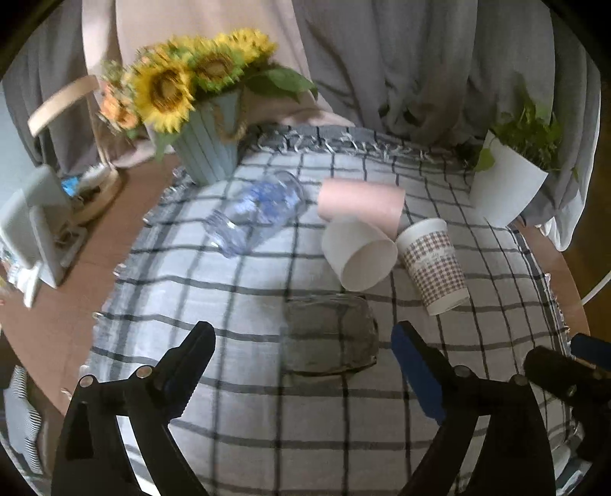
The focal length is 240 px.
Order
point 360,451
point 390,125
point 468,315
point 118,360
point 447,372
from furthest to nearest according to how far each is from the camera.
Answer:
point 390,125
point 468,315
point 118,360
point 360,451
point 447,372

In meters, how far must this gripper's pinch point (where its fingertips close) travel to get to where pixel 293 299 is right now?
0.12

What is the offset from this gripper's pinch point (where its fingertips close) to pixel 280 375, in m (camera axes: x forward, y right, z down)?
(0.068, -0.020, 0.074)

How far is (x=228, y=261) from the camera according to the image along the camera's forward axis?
10.85 inches

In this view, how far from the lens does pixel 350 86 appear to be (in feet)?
1.22

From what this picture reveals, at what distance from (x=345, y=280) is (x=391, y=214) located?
9.5 cm

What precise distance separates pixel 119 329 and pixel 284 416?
0.718 feet

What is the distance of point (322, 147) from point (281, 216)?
250 mm

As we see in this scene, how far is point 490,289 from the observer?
0.25 m

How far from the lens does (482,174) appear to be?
12.20 inches

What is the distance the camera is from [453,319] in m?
0.23

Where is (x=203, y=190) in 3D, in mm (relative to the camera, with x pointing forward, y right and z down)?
(367, -171, -117)

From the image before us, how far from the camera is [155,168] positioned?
17.56 inches

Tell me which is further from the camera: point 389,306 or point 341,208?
point 341,208

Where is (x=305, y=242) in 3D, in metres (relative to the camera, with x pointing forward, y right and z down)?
(0.297, 0.003, -0.021)

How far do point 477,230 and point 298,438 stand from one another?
401 mm

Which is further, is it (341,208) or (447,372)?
(341,208)

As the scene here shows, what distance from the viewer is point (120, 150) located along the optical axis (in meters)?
0.45

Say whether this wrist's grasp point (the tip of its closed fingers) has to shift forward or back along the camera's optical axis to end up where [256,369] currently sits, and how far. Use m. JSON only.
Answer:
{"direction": "forward", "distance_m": 0.071}

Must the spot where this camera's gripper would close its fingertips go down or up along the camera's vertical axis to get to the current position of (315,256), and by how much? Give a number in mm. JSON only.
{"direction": "up", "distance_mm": 37}

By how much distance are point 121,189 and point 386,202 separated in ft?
1.79

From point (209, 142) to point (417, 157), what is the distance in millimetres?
413

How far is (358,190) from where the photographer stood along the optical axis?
0.27 metres

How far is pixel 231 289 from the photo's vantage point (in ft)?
0.83

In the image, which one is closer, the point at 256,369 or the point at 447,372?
the point at 447,372

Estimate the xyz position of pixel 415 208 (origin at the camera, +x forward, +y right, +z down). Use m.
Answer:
(0.345, 0.183, -0.081)

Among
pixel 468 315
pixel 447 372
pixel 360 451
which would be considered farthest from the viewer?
pixel 468 315
